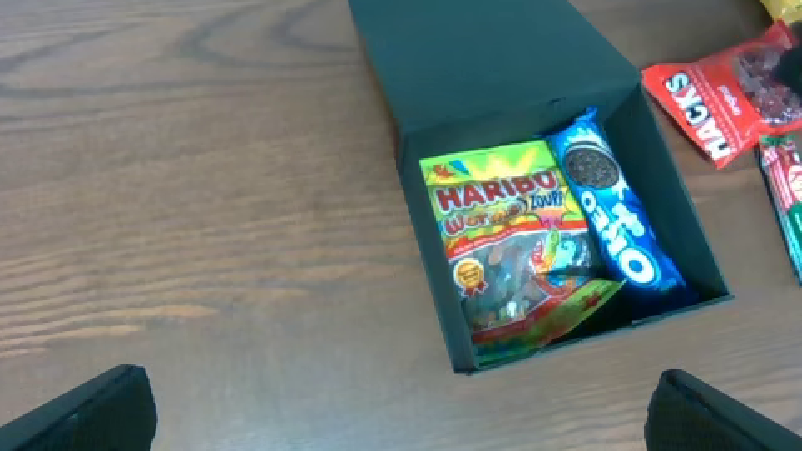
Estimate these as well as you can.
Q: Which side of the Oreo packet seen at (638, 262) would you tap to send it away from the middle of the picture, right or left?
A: left
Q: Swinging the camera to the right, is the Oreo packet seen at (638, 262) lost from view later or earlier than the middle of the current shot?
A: later
